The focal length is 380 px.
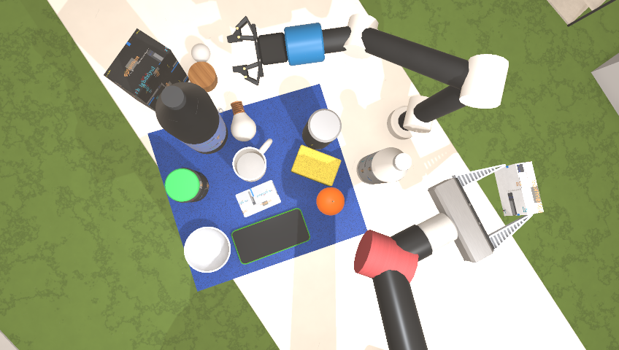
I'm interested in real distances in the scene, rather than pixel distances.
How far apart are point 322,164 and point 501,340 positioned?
580 mm

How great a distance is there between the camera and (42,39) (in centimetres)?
164.0

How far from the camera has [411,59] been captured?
0.609 metres

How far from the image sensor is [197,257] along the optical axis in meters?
0.798

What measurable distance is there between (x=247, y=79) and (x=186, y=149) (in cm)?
22.0

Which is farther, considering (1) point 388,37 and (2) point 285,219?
(2) point 285,219

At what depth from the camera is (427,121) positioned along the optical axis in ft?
2.408

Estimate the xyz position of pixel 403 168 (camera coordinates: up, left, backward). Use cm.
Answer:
(1.2, -16.2, -65.7)

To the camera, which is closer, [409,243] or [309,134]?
[409,243]

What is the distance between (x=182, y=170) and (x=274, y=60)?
0.872 feet

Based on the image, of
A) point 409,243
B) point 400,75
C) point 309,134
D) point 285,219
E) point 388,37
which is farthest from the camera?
point 400,75

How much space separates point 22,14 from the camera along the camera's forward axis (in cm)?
163.6

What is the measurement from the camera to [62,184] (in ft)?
5.302

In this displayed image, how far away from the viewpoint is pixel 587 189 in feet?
6.222

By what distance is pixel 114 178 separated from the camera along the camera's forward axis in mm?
1642

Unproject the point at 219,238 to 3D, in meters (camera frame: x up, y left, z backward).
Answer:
(-0.134, 0.191, -0.807)

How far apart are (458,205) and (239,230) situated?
0.443 m

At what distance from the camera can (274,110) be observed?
2.765ft

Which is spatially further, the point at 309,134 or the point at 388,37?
the point at 309,134

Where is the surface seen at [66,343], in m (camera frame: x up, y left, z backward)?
(-0.701, 1.011, -1.583)

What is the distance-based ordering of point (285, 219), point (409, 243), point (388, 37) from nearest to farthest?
1. point (409, 243)
2. point (388, 37)
3. point (285, 219)

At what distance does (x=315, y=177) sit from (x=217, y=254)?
26.6 cm

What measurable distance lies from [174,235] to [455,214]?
134.4 centimetres
